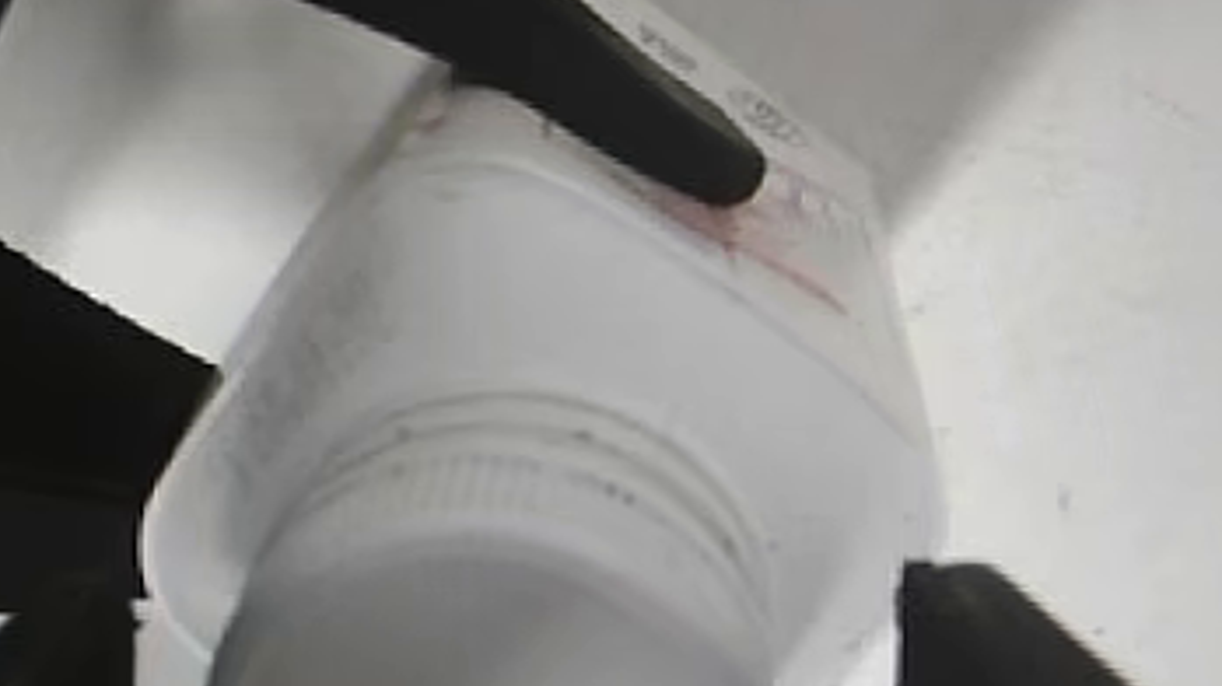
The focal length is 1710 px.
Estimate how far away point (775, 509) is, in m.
0.130
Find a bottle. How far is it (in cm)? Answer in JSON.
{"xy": [544, 502], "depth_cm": 11.2}
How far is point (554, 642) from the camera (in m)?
0.109
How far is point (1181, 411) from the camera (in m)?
0.227
